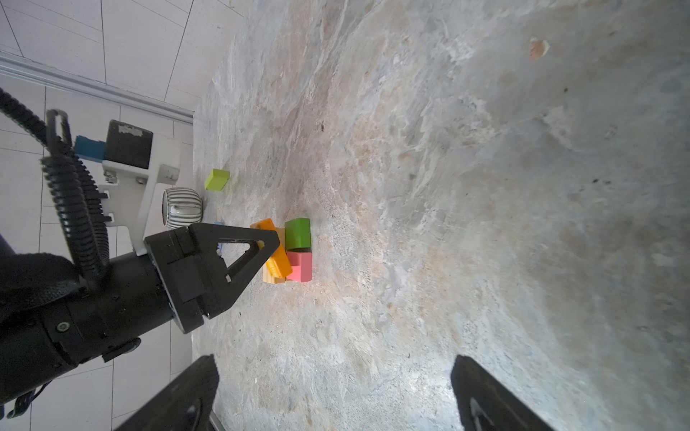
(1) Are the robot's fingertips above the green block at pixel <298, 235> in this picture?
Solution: no
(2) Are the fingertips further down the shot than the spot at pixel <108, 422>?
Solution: no
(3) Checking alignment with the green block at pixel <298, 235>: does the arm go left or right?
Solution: left
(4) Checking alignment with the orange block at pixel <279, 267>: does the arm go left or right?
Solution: left
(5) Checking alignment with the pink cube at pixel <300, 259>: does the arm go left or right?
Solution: left
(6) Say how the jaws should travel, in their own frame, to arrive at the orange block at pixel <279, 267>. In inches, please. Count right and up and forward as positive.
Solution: [-2.1, -2.4, 6.1]
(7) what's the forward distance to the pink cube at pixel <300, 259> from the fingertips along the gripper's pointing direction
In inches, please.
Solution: 6.2
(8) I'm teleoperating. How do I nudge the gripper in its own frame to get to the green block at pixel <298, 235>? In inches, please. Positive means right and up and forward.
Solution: [-1.3, -1.3, 6.7]
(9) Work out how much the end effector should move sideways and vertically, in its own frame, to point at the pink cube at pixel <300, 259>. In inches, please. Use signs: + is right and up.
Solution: [-1.2, -2.1]
